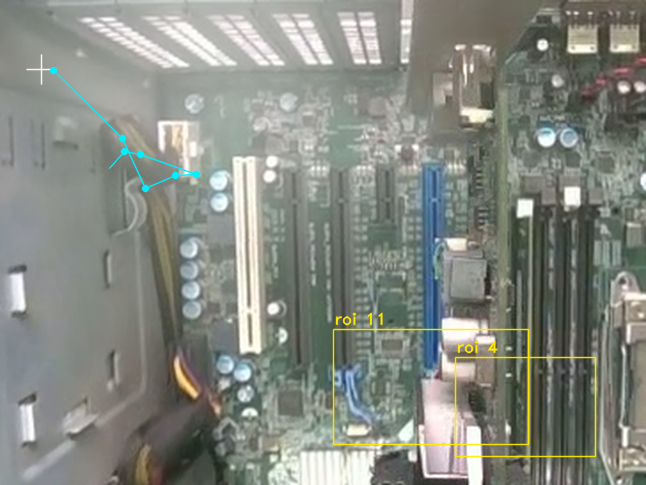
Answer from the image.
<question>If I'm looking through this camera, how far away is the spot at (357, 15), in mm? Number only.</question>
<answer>224</answer>
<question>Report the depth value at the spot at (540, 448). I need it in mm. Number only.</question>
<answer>309</answer>
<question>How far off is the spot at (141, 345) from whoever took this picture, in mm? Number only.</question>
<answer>297</answer>
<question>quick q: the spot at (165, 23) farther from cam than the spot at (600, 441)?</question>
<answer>No</answer>
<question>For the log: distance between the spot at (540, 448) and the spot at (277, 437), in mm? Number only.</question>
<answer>122</answer>
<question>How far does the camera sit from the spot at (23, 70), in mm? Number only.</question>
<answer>217</answer>
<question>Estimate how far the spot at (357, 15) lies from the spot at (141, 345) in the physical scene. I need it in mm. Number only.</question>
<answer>160</answer>
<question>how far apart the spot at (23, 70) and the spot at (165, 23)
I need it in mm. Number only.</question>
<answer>46</answer>
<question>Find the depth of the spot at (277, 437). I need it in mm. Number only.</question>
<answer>325</answer>
